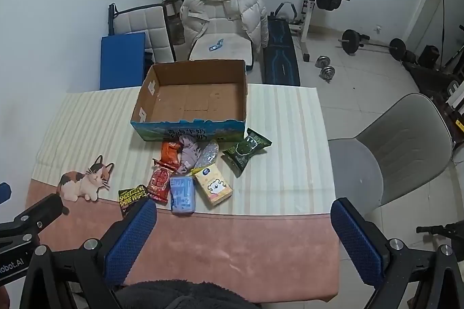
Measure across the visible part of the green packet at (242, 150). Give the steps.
Real span ≈ 12.6 cm
Edge pixels: (231, 162), (260, 135)
Apparent span = √((260 - 231)² + (162 - 135)²) = 40 px
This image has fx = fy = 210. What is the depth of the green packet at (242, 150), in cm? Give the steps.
Distance from the camera = focal length × real span / apparent span = 210 × 12.6 / 40 = 66.2 cm
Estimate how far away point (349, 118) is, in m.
1.601
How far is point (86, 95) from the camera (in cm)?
75.1
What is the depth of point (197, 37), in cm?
142.6
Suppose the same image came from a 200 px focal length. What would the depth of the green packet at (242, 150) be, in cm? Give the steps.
Distance from the camera = focal length × real span / apparent span = 200 × 12.6 / 40 = 63.0 cm
